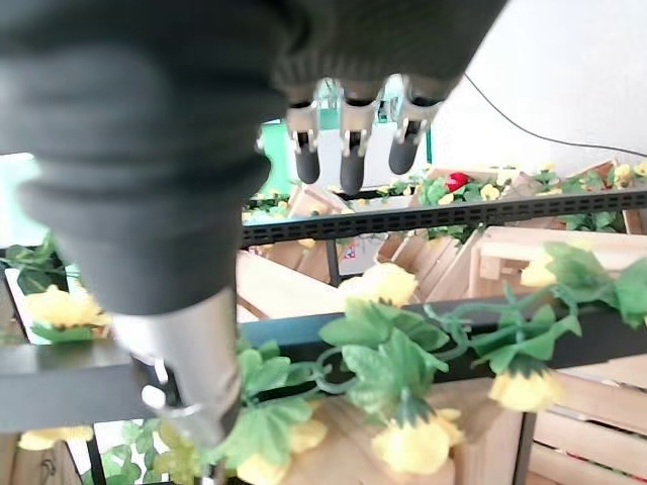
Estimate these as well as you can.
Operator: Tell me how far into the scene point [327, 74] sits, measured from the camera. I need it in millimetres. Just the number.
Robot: 68
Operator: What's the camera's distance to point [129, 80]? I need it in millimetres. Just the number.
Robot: 39
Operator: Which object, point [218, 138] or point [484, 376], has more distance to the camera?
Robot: point [484, 376]
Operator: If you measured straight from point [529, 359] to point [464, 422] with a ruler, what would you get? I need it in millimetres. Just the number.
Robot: 36
